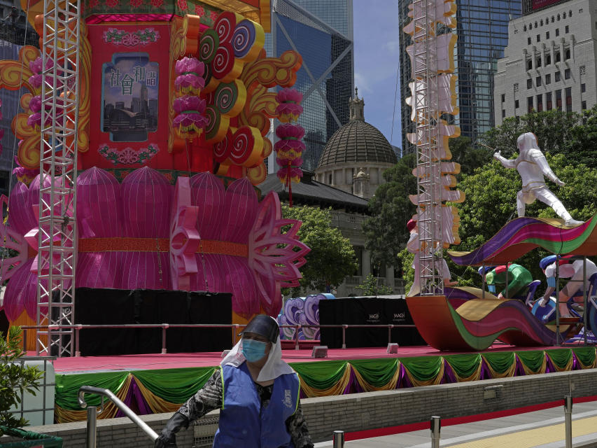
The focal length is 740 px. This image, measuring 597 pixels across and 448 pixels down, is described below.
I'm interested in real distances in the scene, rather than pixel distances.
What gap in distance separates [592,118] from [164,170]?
42.9m

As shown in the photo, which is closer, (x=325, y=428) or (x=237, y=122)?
(x=325, y=428)

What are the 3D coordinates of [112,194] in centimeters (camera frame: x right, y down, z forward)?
(-669, -107, 2636)

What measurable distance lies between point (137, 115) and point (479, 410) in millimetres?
17541

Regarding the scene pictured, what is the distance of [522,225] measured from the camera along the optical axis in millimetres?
25101

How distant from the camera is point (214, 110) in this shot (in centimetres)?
2768

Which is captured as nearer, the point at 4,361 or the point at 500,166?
the point at 4,361

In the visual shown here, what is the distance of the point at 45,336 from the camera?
22.3 meters

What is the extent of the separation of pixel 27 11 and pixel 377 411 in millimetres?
23071

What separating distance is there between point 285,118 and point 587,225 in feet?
39.0

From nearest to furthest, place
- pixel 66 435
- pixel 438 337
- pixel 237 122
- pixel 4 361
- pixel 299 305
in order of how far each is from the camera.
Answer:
pixel 4 361
pixel 66 435
pixel 438 337
pixel 237 122
pixel 299 305

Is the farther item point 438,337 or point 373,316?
point 373,316

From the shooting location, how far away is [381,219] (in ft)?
205

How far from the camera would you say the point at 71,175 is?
28.0m

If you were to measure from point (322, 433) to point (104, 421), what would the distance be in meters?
3.96

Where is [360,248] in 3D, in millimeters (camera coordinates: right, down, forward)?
(6216, 2411, 73497)

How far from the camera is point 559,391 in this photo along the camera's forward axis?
62.1 ft

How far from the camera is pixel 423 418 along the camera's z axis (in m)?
14.8

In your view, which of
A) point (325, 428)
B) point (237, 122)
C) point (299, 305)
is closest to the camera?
point (325, 428)

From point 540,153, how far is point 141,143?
14.8 m

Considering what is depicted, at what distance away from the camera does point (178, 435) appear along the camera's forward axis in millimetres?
10953

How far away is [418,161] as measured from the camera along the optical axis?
87.7 ft

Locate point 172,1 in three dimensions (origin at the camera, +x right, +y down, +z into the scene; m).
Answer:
(-4.84, -8.56, 28.19)
